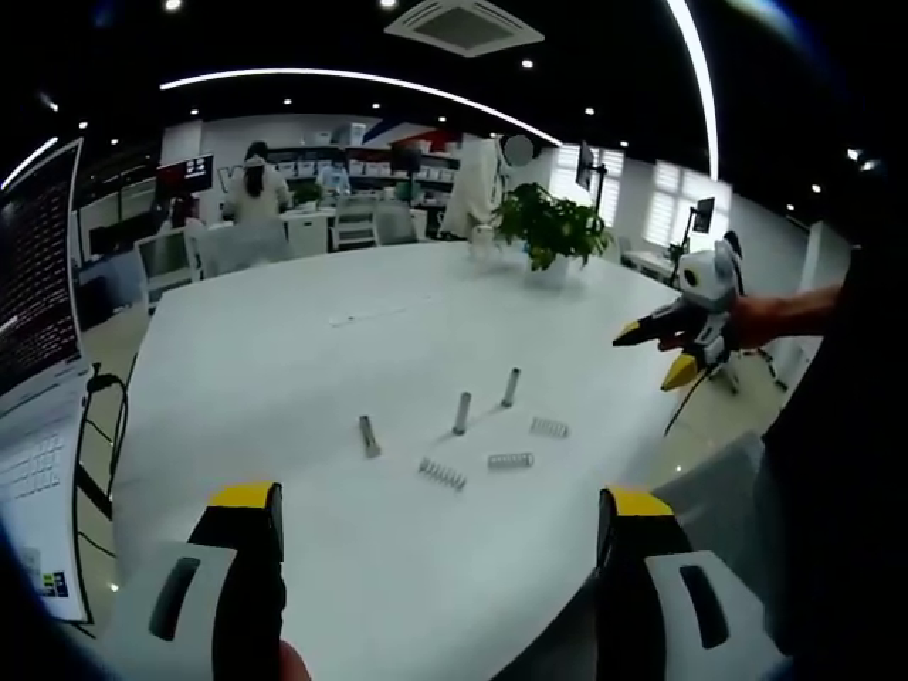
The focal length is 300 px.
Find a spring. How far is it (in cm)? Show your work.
Position in the image: (436, 471)
Edges: (419, 464), (464, 483)
Size in the image = √((464 − 419)² + (483 − 464)²) = 49 px
Real size ≈ 5.3 cm
Distance = focal length × real size ÷ size in the image = 300 × 5.3 ÷ 49 = 32.4 cm
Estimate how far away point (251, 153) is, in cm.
162.5
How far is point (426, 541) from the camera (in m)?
0.237
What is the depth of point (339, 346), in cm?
50.5
